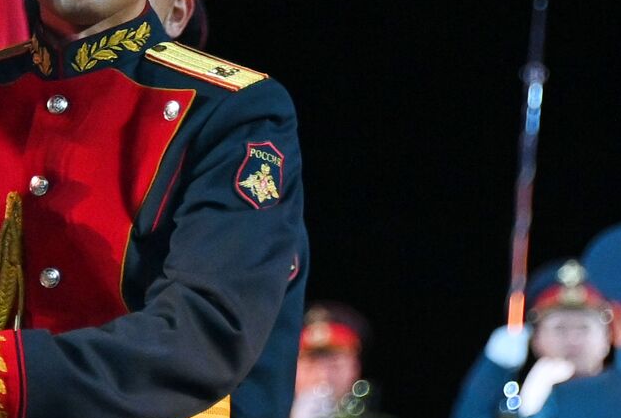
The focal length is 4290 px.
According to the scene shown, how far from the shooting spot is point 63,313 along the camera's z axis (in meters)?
4.87

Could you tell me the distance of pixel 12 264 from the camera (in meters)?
4.86

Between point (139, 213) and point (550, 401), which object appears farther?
point (550, 401)

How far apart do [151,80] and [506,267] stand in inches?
727

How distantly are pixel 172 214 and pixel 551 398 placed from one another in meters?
6.98

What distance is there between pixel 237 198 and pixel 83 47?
16.3 inches

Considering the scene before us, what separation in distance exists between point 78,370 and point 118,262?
435 mm

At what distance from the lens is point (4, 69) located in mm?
5234

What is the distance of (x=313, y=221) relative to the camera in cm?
2227

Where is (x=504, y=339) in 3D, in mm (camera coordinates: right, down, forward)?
(703, 473, 15520)

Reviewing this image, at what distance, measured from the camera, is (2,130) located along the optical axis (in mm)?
5071

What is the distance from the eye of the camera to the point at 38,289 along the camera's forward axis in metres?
4.86

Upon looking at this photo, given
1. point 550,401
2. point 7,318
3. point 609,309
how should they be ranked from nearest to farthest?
point 7,318
point 550,401
point 609,309

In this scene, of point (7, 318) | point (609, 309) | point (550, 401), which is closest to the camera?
point (7, 318)

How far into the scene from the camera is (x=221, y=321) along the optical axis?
4.61 meters

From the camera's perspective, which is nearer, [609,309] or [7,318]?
[7,318]

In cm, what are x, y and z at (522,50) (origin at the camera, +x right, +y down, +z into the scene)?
(114, -86, 2311)

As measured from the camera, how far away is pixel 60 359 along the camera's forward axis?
4.43m

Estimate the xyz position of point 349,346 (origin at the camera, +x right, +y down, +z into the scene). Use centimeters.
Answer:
(16, 58, 1808)

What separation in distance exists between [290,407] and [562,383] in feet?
21.7

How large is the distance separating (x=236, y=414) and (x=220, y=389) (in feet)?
1.41

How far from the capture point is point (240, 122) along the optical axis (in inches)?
196
